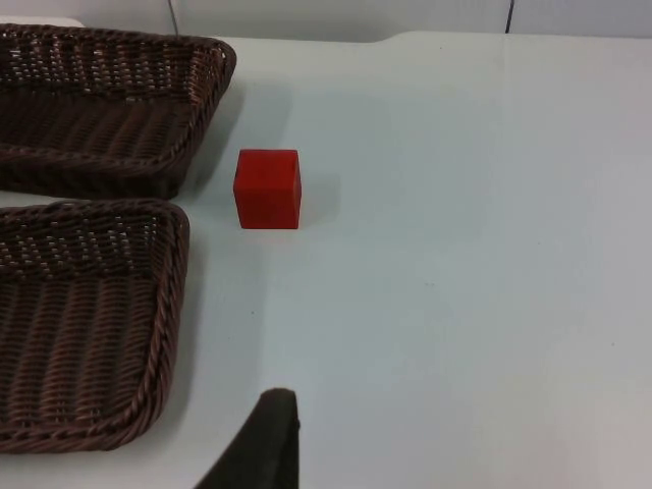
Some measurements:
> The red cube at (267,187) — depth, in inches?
19.5 inches.
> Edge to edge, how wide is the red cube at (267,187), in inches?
2.2 inches.
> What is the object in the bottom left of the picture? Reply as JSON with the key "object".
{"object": "dark brown woven basket"}
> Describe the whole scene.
A red cube sits on a pale, mostly empty tabletop, to the right of two dark brown woven baskets that are partly cut off by the left edge. A dark gripper finger reaches in from the bottom of the picture.
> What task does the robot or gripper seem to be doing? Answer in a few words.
Probably sorting a block into a basket
